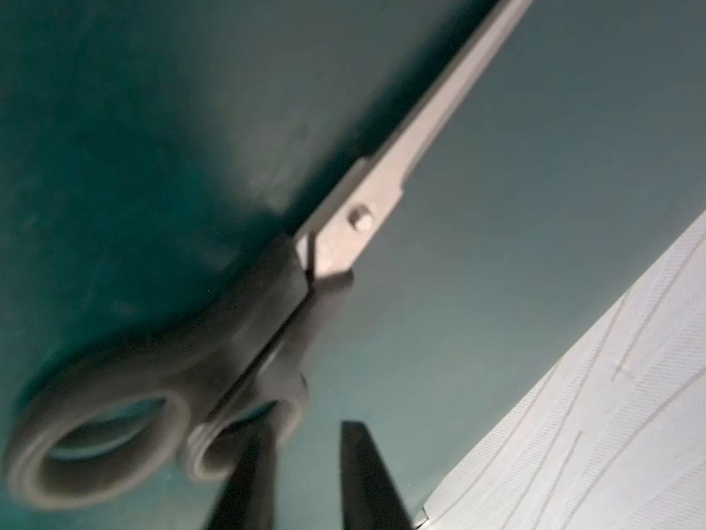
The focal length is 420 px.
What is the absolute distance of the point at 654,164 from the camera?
0.151 m

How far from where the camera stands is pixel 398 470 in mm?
246

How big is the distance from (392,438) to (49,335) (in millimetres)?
165

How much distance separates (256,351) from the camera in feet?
0.275

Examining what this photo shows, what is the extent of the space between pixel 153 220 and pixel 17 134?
0.068 ft

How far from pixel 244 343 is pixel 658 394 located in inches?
11.25

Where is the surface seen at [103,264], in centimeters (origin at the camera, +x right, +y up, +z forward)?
(-3.8, 0.0, 5.8)

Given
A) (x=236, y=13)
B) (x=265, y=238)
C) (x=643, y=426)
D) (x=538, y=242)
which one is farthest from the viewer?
(x=643, y=426)

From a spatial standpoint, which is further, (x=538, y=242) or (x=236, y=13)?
(x=538, y=242)

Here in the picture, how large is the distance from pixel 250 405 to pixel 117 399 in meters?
0.030

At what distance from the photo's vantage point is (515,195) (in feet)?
0.373

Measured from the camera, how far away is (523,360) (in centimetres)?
23.1

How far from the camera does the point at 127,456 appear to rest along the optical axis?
3.36 inches

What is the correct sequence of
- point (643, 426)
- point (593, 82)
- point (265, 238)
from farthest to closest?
point (643, 426), point (593, 82), point (265, 238)

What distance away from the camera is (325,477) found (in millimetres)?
185

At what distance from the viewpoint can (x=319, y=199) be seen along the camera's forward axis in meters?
0.075

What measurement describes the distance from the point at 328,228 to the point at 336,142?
0.015 meters

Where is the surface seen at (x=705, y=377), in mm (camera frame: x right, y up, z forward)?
(188, -54, 268)

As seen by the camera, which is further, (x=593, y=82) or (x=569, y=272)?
(x=569, y=272)

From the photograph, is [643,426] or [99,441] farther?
[643,426]

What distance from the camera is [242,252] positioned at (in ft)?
0.238

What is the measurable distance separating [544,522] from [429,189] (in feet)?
1.062

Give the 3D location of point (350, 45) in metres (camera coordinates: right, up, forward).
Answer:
(-0.001, 0.029, 0.058)
